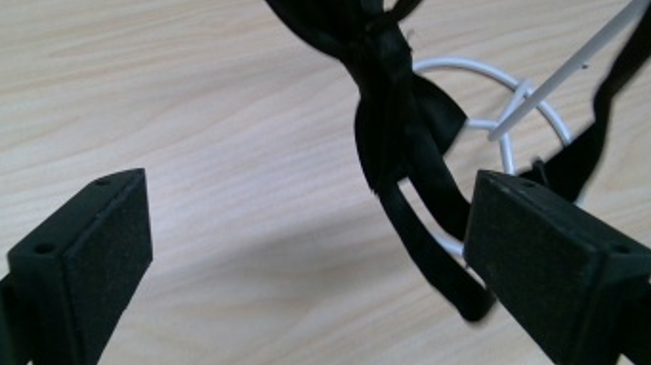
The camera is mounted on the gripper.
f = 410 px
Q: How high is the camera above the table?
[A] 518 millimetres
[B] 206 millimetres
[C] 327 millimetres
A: B
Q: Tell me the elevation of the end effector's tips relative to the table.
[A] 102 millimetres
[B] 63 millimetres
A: A
